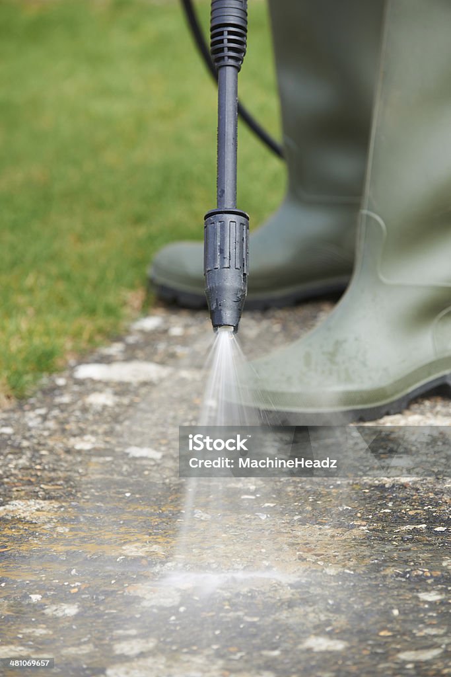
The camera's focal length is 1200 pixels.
1. Estimate depth: the spray nozzle at pixel (226, 266). A rough figure will do.
~89 centimetres
2. Estimate depth: the boot sole at pixel (253, 301). A rough figure will do.
~137 centimetres
3. Estimate depth: pixel (55, 493). A rough figure will do.
~96 centimetres
4. Estimate depth: pixel (103, 344). A rough figure will do.
~127 centimetres
5. Estimate depth: pixel (338, 560). A rough figure will do.
~87 centimetres
6. Estimate depth: pixel (449, 451). A rough figure will do.
~100 centimetres
